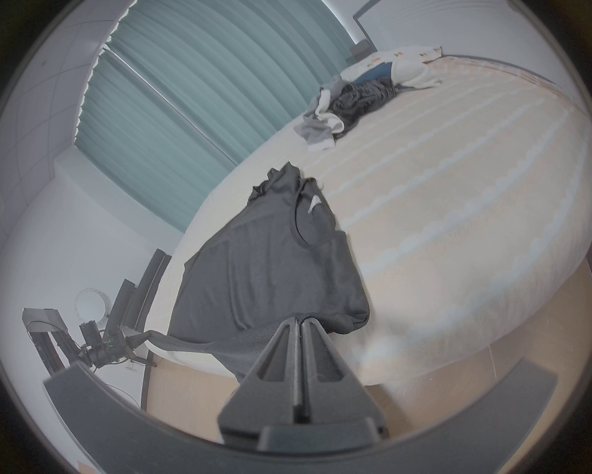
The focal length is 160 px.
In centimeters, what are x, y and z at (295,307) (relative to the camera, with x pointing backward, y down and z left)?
(-17.6, 8.2, 0.0)

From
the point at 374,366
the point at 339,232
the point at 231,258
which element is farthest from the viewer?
the point at 231,258

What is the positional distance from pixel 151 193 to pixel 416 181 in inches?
111.05

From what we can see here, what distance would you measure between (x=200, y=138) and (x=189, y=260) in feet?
4.989

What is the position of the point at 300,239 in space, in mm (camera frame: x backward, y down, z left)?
(-244, 4, -7)

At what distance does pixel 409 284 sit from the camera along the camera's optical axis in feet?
0.403

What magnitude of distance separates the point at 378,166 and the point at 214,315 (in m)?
0.408

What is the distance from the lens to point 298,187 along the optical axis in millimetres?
328

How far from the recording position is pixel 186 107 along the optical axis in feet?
3.672

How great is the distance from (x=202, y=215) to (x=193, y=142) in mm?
1051

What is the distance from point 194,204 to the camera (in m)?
2.019

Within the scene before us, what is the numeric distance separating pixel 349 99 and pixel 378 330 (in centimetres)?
51.1

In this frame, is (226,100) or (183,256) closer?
(183,256)

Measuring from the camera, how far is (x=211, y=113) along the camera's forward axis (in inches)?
48.01

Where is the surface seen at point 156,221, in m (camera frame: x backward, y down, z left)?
(-2.025, -0.243, 2.206)

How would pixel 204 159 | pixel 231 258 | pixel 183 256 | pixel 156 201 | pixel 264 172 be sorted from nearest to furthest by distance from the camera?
pixel 231 258, pixel 264 172, pixel 183 256, pixel 204 159, pixel 156 201

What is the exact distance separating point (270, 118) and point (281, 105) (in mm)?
167

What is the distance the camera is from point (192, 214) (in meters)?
2.146

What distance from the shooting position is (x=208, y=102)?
1.136 metres

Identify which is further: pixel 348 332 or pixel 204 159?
pixel 204 159

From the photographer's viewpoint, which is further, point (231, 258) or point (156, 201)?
point (156, 201)

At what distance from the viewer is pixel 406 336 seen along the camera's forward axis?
104mm

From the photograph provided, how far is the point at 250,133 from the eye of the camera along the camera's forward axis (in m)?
1.416
